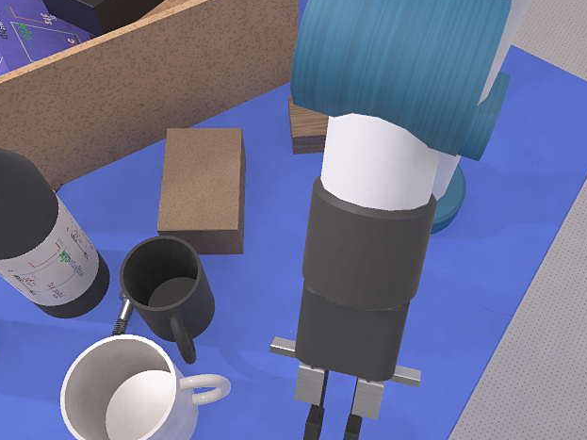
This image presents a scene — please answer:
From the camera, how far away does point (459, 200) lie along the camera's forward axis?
631 millimetres

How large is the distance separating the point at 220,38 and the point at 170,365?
331mm

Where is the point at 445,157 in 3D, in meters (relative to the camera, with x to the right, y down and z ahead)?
(0.137, -0.056, 0.547)

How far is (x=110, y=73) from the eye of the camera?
58.6 cm

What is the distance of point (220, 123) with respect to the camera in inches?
28.23

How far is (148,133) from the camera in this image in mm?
685

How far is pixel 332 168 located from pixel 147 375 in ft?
1.186

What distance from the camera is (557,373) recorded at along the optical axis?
1.519 meters

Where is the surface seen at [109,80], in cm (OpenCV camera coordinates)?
(-17.5, -13.3, 59.2)

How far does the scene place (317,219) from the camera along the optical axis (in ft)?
1.046

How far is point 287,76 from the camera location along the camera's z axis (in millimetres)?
734

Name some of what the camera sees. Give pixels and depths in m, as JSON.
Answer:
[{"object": "box", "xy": [204, 189], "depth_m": 0.608}, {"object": "mug", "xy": [165, 284], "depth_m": 0.625}]

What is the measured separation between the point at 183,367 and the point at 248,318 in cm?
7.7

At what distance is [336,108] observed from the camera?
0.289 metres

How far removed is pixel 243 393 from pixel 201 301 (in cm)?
10.2
